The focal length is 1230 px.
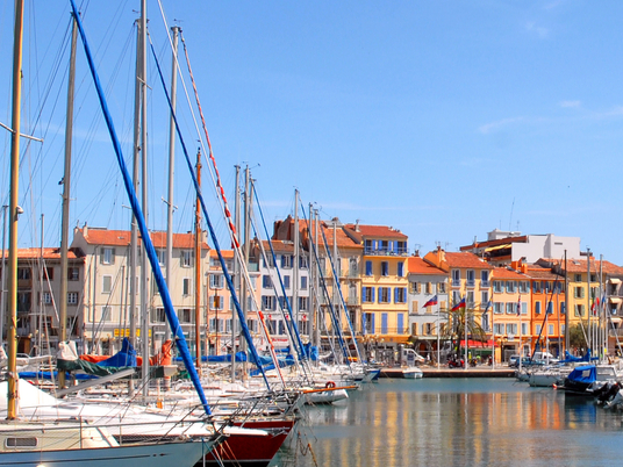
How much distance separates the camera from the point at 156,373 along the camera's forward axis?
2139 inches

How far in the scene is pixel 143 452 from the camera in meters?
30.5

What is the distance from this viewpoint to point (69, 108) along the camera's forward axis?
44.0 metres

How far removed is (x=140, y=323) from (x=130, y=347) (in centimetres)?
1518

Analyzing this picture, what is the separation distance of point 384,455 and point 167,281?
13.3 metres

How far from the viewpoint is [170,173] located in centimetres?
4740

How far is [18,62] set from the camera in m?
32.4

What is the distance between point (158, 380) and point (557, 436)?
1809 centimetres

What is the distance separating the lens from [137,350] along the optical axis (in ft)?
169

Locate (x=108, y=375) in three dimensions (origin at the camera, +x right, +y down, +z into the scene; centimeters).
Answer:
(-795, 568, 5164)

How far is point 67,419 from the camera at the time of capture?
1308 inches

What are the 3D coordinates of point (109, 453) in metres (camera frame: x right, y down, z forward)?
(-4.63, 5.17, 30.40)

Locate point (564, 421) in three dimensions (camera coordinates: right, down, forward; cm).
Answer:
(1360, 1018, 6545)

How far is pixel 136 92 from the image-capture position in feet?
149

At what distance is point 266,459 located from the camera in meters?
38.3
